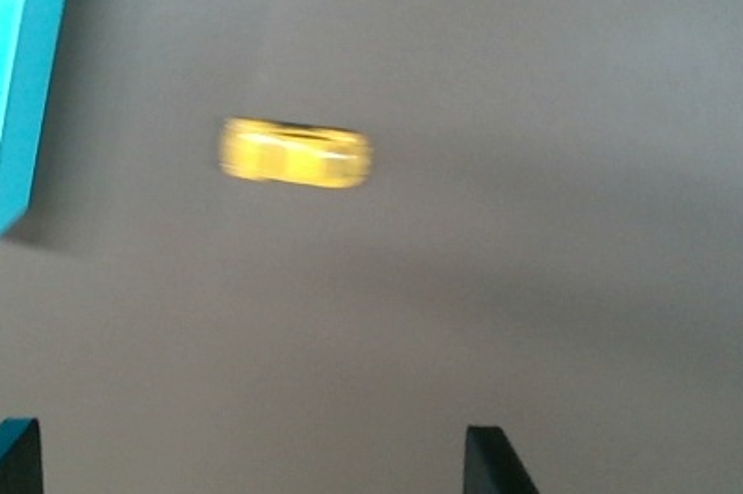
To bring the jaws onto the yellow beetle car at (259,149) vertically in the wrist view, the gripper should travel 6.1cm up.
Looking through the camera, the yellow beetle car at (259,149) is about 58.6cm away.
